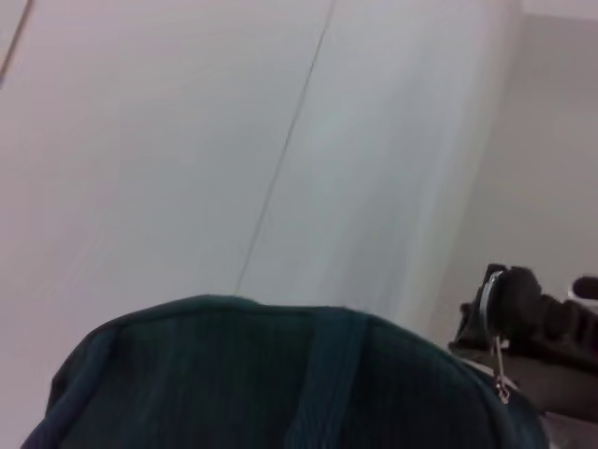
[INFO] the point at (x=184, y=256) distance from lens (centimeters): 58.7
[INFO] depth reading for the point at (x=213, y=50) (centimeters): 54.5
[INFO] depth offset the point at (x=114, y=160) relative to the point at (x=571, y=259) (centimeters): -102.5
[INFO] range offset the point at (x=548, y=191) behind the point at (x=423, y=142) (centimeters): 43.1
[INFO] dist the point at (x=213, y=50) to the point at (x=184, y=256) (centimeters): 20.6
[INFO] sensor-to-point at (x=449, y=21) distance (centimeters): 110.3
